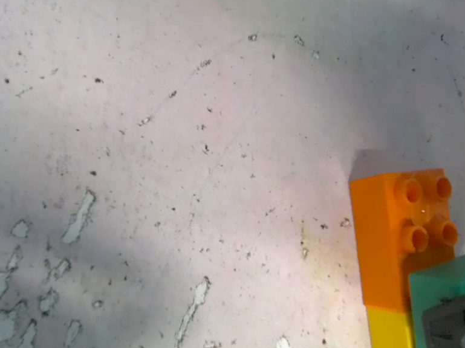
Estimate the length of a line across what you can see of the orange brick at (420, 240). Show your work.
Real span ≈ 3.7 cm
Edges: (357, 248), (458, 236)
Span in the image = √((458 − 357)² + (248 − 236)²) = 102 px
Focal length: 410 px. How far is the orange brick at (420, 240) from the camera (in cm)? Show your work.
Depth = focal length × real span / span in the image = 410 × 3.7 / 102 = 14.9 cm
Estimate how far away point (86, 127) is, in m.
0.126
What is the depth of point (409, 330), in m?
0.146
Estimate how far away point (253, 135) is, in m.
0.149
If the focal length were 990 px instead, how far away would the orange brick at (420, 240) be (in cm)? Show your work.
Depth = focal length × real span / span in the image = 990 × 3.7 / 102 = 35.9 cm
